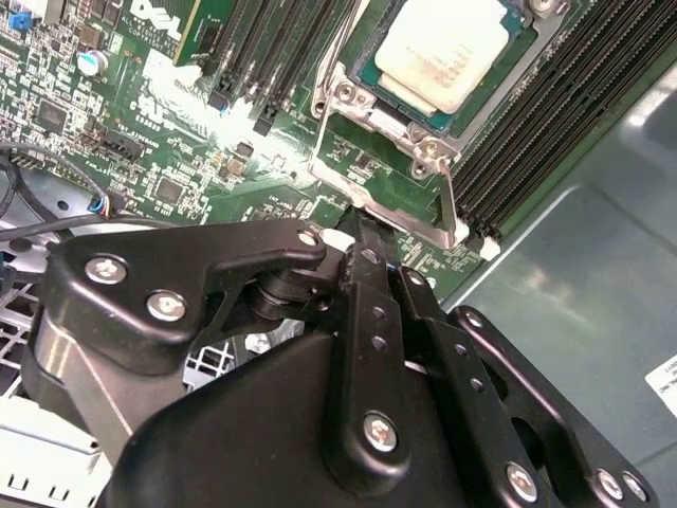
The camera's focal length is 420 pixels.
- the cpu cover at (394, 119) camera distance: 18.5cm.
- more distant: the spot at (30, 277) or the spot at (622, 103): The spot at (30, 277).
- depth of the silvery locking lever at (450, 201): 19.4cm.
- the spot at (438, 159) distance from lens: 19.5cm.
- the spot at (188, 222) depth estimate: 21.8cm.
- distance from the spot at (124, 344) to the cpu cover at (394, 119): 15.2cm.
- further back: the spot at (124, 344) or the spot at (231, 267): The spot at (231, 267).
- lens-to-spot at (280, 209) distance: 21.4cm.
